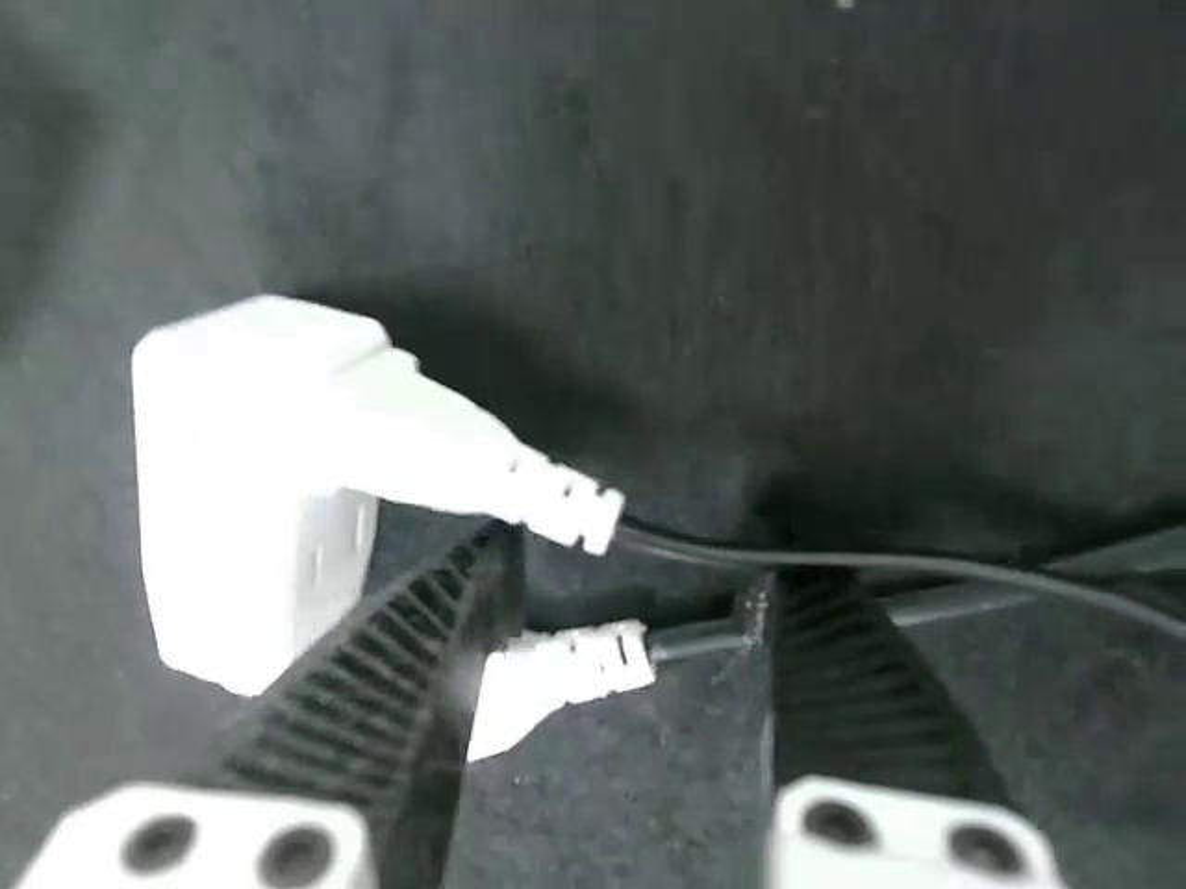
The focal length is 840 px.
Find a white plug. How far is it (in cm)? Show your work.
Pixel: (558, 673)
Edge pixels: (529, 632), (563, 706)
Size in the image = √((563 - 529)² + (706 - 632)²) = 81 px
True size ≈ 1.2 cm
Depth = focal length · true size / size in the image = 840 · 1.2 / 81 = 12.4 cm
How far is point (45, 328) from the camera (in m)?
0.130
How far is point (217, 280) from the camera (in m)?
0.121
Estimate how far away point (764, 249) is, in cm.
10.3
